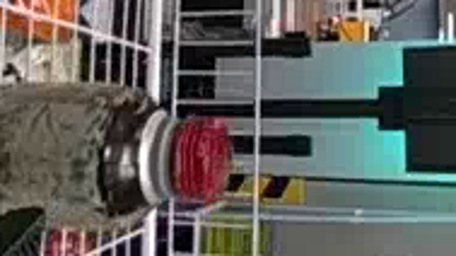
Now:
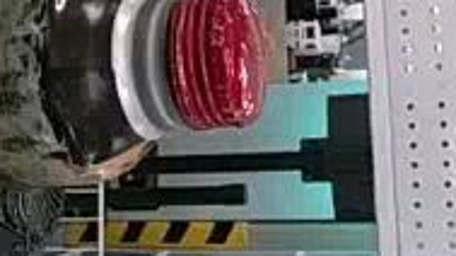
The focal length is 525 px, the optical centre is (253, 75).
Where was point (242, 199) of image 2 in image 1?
[308, 150]
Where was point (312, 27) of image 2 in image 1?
[354, 1]
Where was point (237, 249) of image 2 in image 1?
[293, 205]
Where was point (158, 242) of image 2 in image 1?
[213, 194]
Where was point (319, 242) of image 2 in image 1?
[379, 202]
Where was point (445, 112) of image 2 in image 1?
out of view
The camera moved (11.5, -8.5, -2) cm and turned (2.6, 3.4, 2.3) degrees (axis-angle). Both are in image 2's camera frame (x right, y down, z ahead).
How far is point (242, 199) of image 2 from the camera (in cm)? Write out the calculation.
Match in image 1: (308, 150)
Lens distortion: small
With the camera's turn undone = (308, 150) rotated by (-2.6, -3.4, -2.3) degrees = (280, 172)
Shift in x = 280 - 242 = 38 px
Pixels from centre = 280 - 253 = 27 px
Depth = (focal length * move right - pixels from centre * move ahead) / shift = (525 * 11.5 - 27 * (-2)) / 38 = (6037.5 - (-54)) / 38 = 6091.5 / 38 = 160.3 cm
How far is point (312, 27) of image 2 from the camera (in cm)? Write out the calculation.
Match in image 1: (354, 1)
Lens distortion: small
With the camera's turn undone = (354, 1) rotated by (-2.6, -3.4, -2.3) degrees = (319, 22)
Shift in x = 319 - 312 = 7 px, too small to triangulate
Depth by eye ~ 845.0 cm
